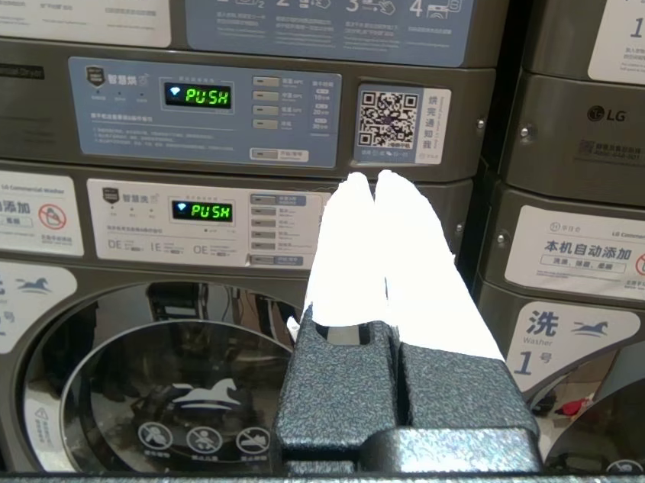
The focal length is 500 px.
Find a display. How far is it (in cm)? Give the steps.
Location: (182, 94)
Edge pixels: (164, 94), (231, 97)
Apparent size = sqrt((231 - 164)**2 + (97 - 94)**2) = 67 px
Physical size ~ 6.9 cm
Depth = focal length * physical size / apparent size = 500 * 6.9 / 67 = 51.5 cm
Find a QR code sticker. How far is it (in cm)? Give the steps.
Location: (389, 107)
Edge pixels: (359, 117), (415, 121)
Apparent size = sqrt((415 - 359)**2 + (121 - 117)**2) = 56 px
Physical size ~ 6.1 cm
Depth = focal length * physical size / apparent size = 500 * 6.1 / 56 = 54.5 cm
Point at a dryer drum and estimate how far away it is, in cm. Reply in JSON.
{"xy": [156, 373], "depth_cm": 70.7}
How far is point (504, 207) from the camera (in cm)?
60.2
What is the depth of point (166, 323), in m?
0.668
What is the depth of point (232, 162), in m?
0.557
